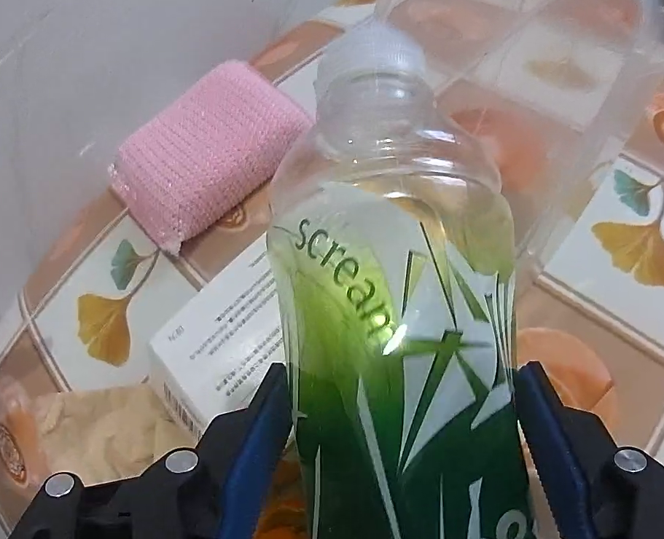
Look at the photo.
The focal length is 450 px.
camera depth of the bottle seen at [412, 409]: 78 millimetres
the spot at pixel [283, 390] ↔ the bottle seen at [412, 409] distance: 34 millimetres
the spot at pixel [268, 158] depth from viewpoint: 231 millimetres
